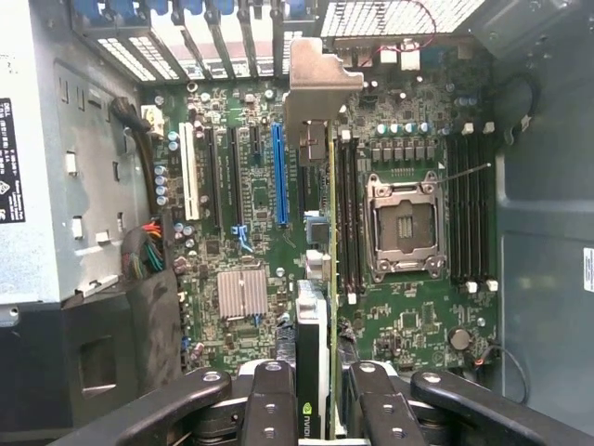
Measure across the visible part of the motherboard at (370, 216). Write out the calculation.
Real size ~ 30.7 cm
Endpoints: (173, 246), (493, 199)
Size in pixels = sqrt((493 - 173)**2 + (246 - 199)**2) = 323 px
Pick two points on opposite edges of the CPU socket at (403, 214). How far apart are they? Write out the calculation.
Real size ~ 8.4 cm
Endpoints: (402, 183), (407, 271)
Size in pixels = sqrt((407 - 402)**2 + (271 - 183)**2) = 88 px
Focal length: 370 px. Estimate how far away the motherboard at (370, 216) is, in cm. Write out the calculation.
Depth = focal length * real size / size in pixels = 370 * 30.7 / 323 = 35.2 cm
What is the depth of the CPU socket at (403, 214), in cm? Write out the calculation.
Depth = focal length * real size / size in pixels = 370 * 8.4 / 88 = 35.3 cm
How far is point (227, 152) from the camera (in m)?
0.335
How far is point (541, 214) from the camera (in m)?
0.294
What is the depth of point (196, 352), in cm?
34.0
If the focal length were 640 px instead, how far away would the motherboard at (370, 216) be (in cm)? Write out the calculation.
Depth = focal length * real size / size in pixels = 640 * 30.7 / 323 = 60.8 cm
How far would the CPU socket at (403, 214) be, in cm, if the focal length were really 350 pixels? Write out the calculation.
Depth = focal length * real size / size in pixels = 350 * 8.4 / 88 = 33.4 cm
